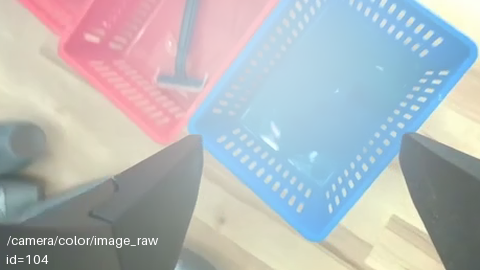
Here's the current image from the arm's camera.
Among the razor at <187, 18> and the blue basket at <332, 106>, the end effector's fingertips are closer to the blue basket.
